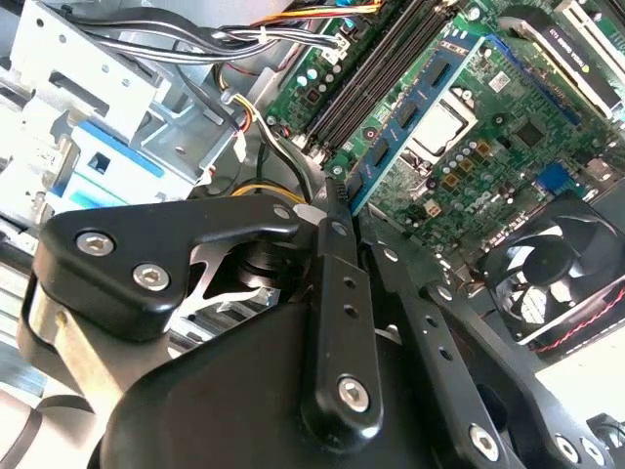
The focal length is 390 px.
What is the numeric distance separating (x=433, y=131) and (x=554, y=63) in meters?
0.10

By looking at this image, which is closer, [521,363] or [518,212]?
[521,363]

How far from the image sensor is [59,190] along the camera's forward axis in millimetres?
201

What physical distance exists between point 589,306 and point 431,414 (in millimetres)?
216

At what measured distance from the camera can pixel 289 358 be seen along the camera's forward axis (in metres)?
0.08

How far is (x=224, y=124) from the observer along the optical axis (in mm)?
268

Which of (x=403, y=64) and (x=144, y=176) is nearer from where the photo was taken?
(x=144, y=176)

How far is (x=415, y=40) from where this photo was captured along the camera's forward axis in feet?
0.94

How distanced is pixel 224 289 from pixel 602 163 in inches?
13.15

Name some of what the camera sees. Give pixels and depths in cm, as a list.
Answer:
- motherboard (508,147): 32.4 cm

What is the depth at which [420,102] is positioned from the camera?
14.1 cm

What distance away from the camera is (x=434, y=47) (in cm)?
29.0

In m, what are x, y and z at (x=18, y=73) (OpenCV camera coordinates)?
(-0.135, -0.073, 0.176)

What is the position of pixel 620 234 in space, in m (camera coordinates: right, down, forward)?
(0.196, 0.002, 0.242)

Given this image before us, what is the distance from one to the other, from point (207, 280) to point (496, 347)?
0.08 meters

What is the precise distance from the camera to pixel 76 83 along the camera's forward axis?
0.580ft

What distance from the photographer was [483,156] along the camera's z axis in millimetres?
328

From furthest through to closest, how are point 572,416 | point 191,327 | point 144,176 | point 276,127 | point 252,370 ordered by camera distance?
point 276,127 > point 191,327 > point 144,176 > point 572,416 > point 252,370
